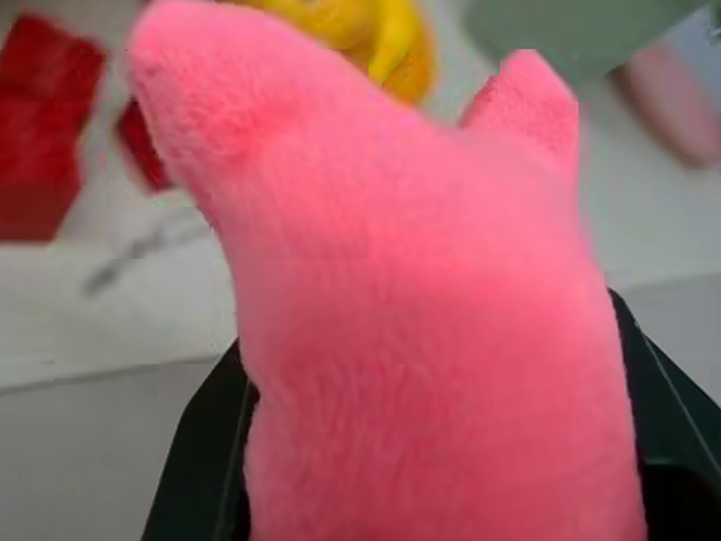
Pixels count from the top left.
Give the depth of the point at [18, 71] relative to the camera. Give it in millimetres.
189 mm

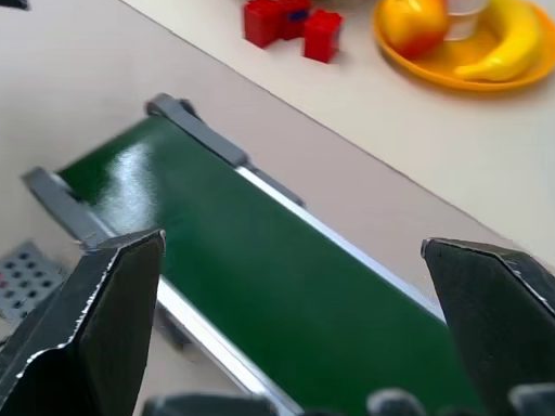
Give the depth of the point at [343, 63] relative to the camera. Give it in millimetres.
446 mm

